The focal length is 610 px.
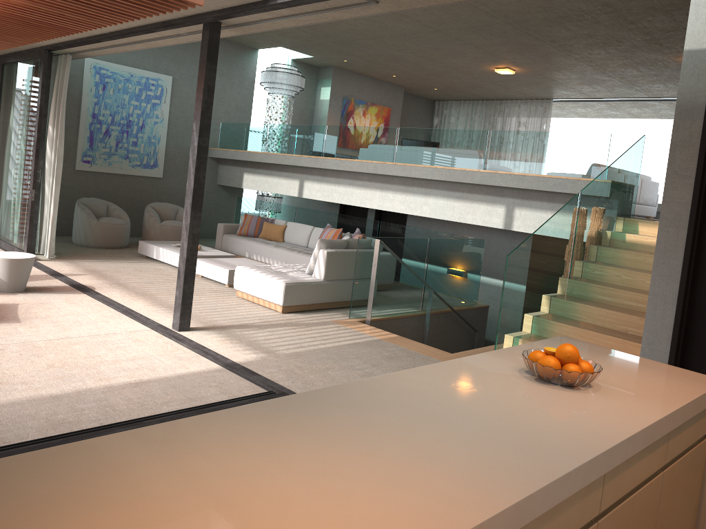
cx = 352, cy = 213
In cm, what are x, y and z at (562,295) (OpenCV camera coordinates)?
(217, 85, 630)

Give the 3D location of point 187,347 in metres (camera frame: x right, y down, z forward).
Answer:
(-1.46, 1.18, 5.37)

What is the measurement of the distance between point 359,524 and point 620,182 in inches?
259

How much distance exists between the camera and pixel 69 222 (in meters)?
11.2

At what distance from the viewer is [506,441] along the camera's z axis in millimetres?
1802

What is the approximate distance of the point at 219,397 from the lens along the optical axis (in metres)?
4.33

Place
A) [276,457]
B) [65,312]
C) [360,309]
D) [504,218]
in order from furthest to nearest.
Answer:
[504,218]
[360,309]
[65,312]
[276,457]

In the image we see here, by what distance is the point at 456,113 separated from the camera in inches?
696

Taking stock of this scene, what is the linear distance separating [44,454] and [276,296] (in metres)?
5.62

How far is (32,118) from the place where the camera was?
852cm

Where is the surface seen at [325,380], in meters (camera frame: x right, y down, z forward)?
(-0.22, 1.34, 4.88)

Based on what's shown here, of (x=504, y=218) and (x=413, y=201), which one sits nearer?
(x=504, y=218)

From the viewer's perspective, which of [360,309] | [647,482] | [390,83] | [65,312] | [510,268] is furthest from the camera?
[390,83]

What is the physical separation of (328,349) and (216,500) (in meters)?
4.52

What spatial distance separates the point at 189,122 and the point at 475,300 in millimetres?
7112

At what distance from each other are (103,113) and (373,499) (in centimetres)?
1132

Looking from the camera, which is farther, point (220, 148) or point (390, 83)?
point (390, 83)

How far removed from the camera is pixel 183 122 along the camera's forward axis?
1259 centimetres

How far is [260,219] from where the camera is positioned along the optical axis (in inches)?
436

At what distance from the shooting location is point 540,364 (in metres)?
2.40

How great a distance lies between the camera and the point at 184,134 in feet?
41.4

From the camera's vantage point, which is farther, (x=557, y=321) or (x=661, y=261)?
(x=557, y=321)

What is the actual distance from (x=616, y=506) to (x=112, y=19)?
5.18 meters
